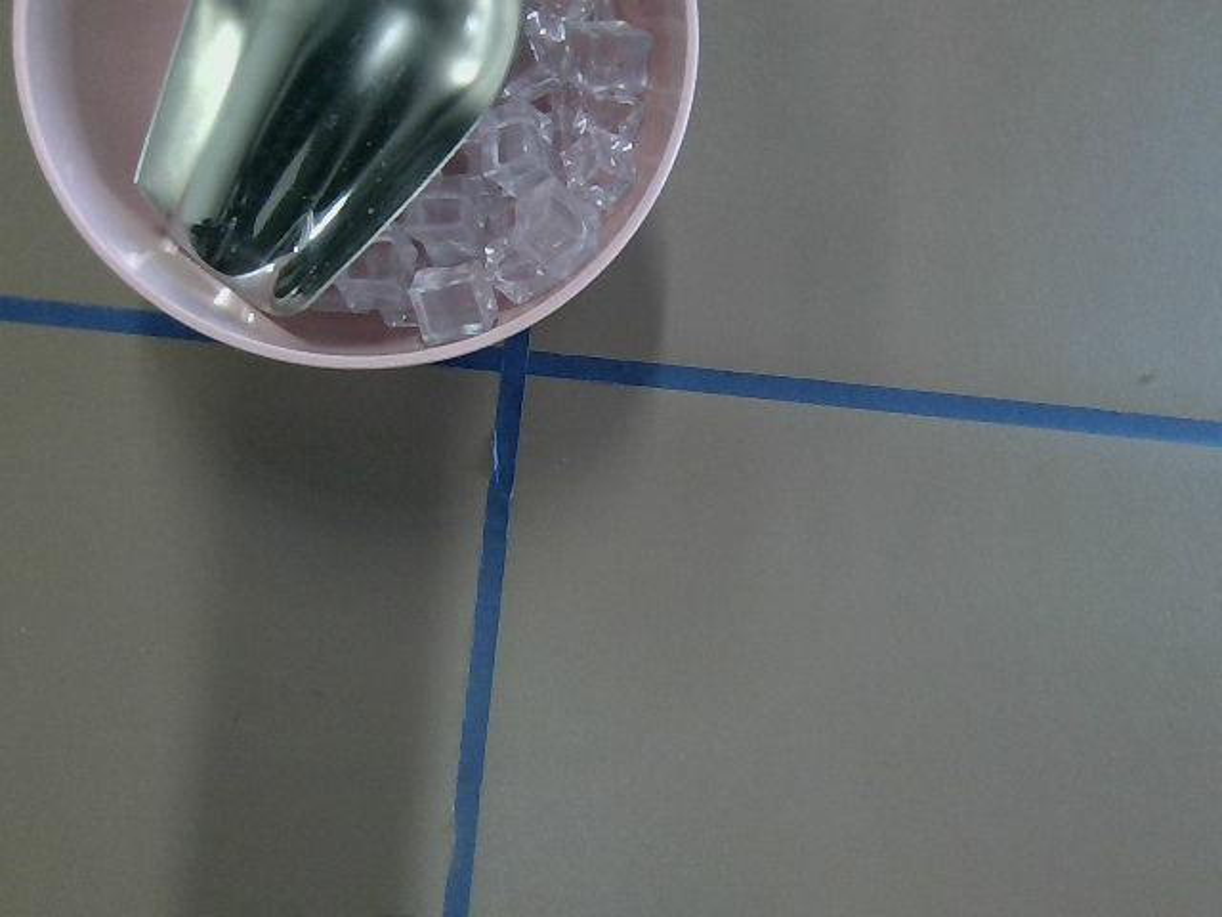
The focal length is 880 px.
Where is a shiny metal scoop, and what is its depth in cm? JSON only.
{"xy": [325, 106], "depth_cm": 27.8}
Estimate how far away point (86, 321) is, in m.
0.35
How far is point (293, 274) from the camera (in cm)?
28.8
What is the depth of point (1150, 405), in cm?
36.5
